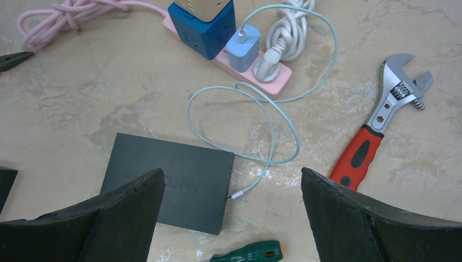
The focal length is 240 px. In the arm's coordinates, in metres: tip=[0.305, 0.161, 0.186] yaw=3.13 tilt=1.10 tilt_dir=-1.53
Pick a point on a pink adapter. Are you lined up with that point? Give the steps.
Pink adapter: pixel (272, 88)
Spot straight below the gripper: (247, 189)
Error right in the image ~ 0.036 m
Error up in the image ~ 0.126 m
Image right, in the arm's axes = (cos(yaw), sin(yaw)) = (cos(3.13), sin(3.13)) = (-1.000, 0.012)
Image up, in the arm's axes = (-sin(yaw), cos(yaw)) = (-0.012, -1.000)
Move = error right * image right + error up * image up = 0.036 * (-1.000, 0.012) + 0.126 * (-0.012, -1.000) = (-0.038, -0.126) m
Target = tip + move = (0.305, 0.161) + (-0.038, -0.126) = (0.267, 0.035) m
Length of the move = sqrt((-0.038)**2 + (-0.126)**2) = 0.132 m
Lined up (within 0.02 m)? 0.132 >= 0.02, so no
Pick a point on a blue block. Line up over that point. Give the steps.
Blue block: pixel (243, 51)
Spot straight below the gripper: (247, 189)
Error right in the image ~ 0.001 m
Error up in the image ~ 0.154 m
Image right, in the arm's axes = (cos(yaw), sin(yaw)) = (cos(3.13), sin(3.13)) = (-1.000, 0.012)
Image up, in the arm's axes = (-sin(yaw), cos(yaw)) = (-0.012, -1.000)
Move = error right * image right + error up * image up = 0.001 * (-1.000, 0.012) + 0.154 * (-0.012, -1.000) = (-0.003, -0.154) m
Target = tip + move = (0.305, 0.161) + (-0.003, -0.154) = (0.302, 0.007) m
Length of the move = sqrt((-0.003)**2 + (-0.154)**2) = 0.154 m
Lined up to begin with (within 0.02 m)? 0.154 >= 0.02, so no
